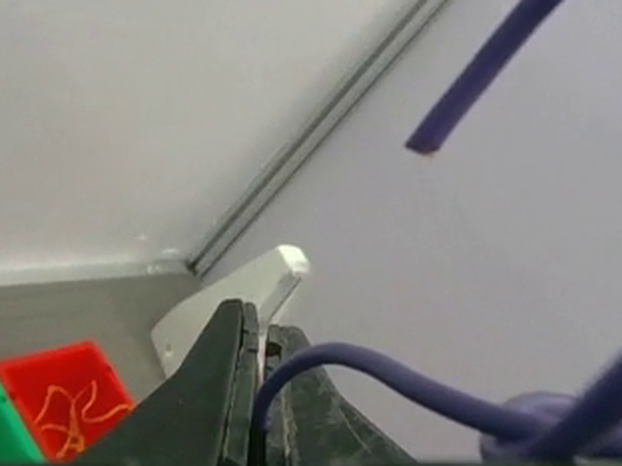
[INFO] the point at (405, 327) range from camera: 40.2 in
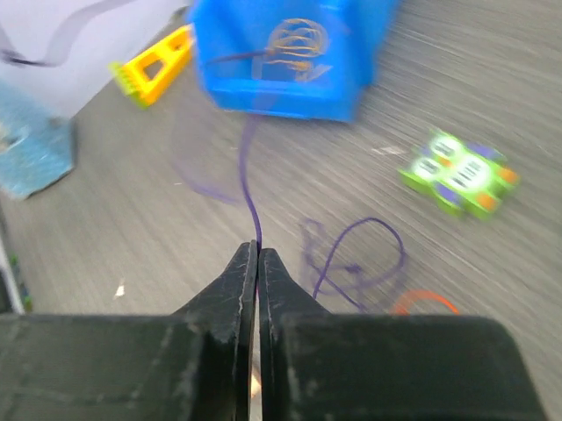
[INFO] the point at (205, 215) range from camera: 15.0 in
